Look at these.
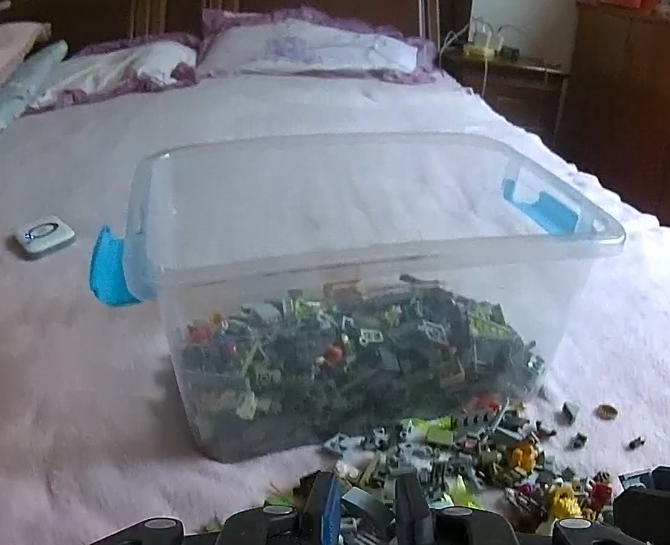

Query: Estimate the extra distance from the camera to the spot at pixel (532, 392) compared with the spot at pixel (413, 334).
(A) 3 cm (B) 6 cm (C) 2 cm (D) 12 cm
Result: (B)
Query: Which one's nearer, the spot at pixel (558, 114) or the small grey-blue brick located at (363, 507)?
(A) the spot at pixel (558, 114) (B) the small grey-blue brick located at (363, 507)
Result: (B)
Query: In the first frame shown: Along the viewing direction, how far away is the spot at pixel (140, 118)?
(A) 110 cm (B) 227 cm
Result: (A)
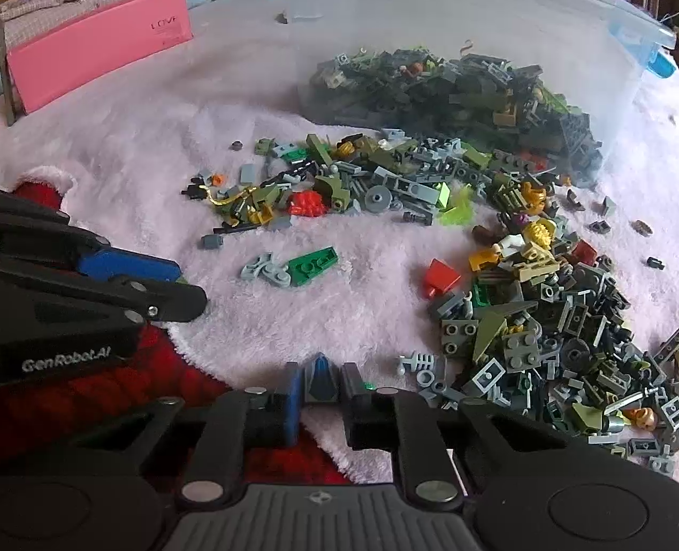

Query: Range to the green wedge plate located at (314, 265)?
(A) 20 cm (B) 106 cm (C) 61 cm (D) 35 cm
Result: (A)
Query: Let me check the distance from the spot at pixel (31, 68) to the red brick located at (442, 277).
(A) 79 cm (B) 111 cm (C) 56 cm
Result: (C)
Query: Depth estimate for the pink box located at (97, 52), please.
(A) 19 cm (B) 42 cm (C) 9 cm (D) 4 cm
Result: (B)
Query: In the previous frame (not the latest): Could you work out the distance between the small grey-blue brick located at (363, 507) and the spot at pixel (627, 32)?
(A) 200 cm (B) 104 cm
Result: (A)
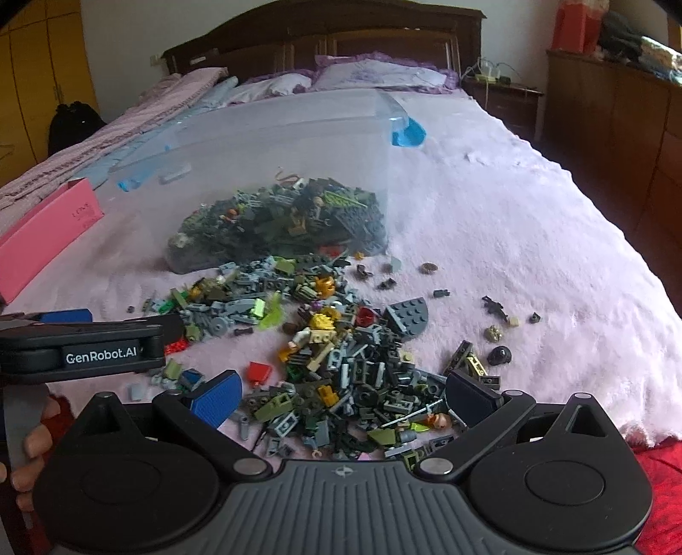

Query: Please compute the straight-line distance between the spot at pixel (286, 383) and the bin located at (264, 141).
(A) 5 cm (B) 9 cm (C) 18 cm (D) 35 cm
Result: (C)
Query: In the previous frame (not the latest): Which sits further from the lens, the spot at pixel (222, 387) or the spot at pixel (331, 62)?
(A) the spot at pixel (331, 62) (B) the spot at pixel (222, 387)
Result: (A)
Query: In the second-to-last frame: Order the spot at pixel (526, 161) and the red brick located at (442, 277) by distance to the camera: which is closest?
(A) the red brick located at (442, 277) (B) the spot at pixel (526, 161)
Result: (A)
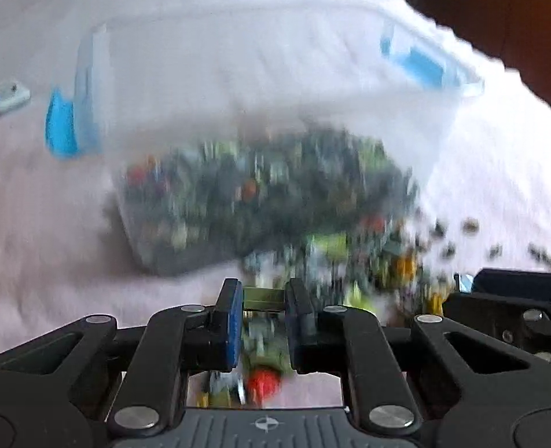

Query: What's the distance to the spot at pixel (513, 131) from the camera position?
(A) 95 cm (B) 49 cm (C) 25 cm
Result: (B)
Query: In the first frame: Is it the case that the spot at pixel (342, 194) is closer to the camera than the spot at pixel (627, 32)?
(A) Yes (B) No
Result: (A)
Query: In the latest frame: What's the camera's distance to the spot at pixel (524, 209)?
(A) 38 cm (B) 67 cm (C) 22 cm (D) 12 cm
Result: (A)
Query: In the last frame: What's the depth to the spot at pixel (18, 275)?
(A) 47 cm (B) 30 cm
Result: (B)
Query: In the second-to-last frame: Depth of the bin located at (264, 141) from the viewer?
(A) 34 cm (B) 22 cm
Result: (B)
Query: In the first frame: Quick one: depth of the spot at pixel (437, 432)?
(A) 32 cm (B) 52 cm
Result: (A)
